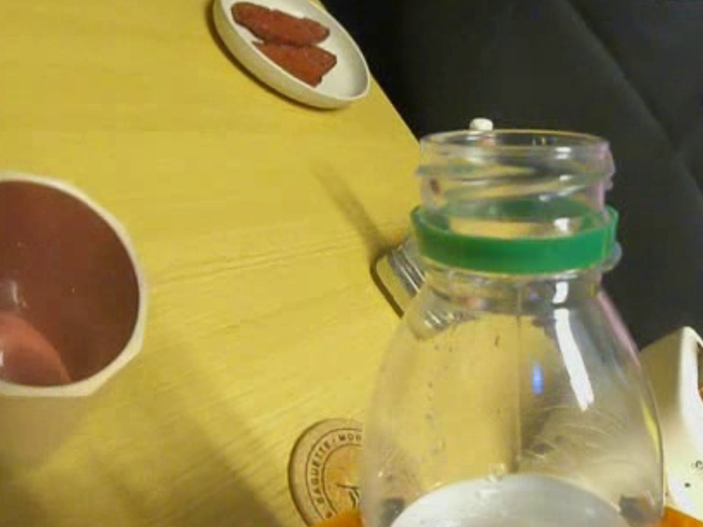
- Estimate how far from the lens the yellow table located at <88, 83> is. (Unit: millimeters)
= 389
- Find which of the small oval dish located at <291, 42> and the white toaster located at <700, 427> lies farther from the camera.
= small oval dish
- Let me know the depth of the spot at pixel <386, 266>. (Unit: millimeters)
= 449
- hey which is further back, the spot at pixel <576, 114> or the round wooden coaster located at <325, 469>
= spot at pixel <576, 114>
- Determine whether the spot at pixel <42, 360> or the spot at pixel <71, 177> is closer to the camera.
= spot at pixel <42, 360>
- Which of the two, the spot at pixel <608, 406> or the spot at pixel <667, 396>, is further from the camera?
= spot at pixel <667, 396>
